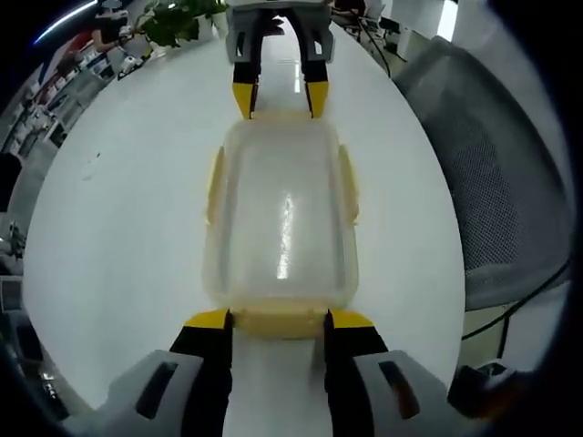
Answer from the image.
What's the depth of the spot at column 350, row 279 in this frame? 14.5 centimetres
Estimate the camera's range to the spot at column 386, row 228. 16.7 centimetres
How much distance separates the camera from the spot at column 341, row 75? 27.3 centimetres
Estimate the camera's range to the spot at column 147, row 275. 15.5 centimetres
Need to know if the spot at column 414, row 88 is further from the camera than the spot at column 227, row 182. yep
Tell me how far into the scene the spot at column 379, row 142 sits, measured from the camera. 20.6 centimetres
